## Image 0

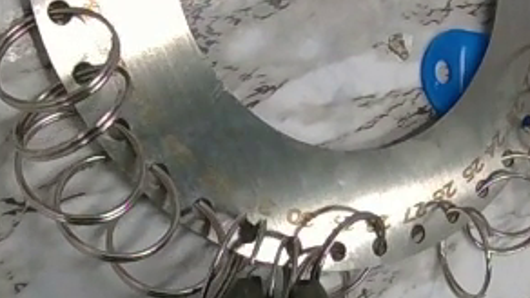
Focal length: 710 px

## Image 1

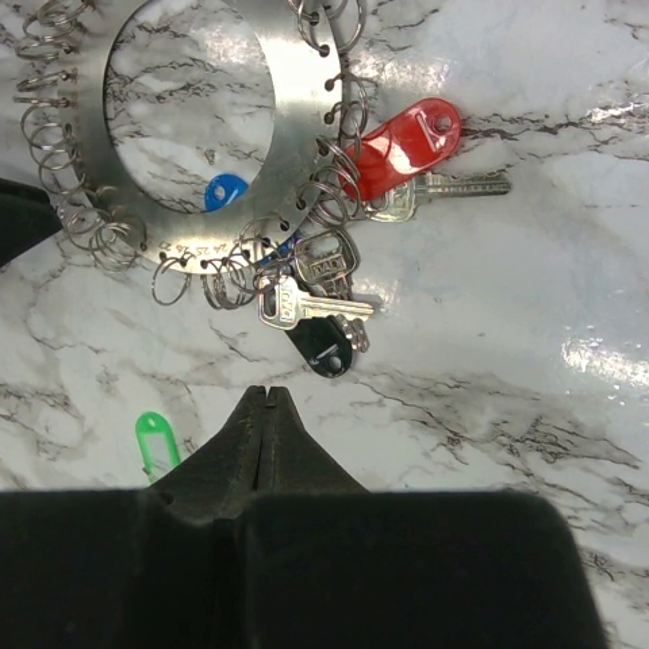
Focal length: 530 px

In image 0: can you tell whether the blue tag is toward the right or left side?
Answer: right
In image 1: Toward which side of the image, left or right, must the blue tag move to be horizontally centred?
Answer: right
